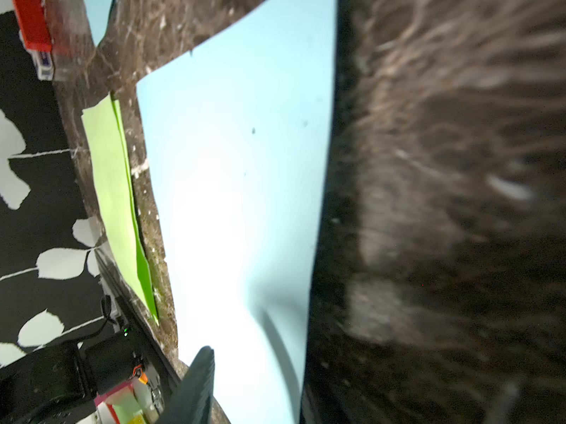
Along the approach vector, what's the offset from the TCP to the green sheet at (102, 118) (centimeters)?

Estimated 17.8 centimeters.

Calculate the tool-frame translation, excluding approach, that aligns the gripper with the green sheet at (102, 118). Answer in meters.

In the gripper's frame, pointing the fingers straight at the green sheet at (102, 118) calls for a shift of 0.143 meters left and 0.066 meters up.

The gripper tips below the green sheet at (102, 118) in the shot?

Yes.

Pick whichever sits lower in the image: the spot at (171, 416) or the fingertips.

The spot at (171, 416) is lower in the image.

